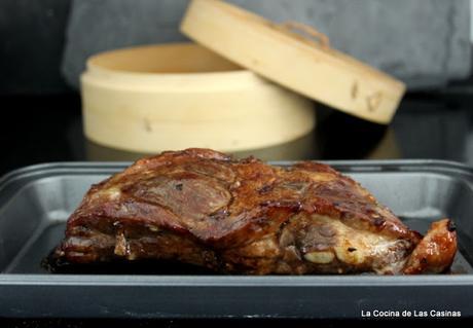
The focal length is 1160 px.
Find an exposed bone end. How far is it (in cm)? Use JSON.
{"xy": [320, 257], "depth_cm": 73.7}
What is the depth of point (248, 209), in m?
0.738
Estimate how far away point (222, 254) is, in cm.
74.0
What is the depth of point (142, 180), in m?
0.774
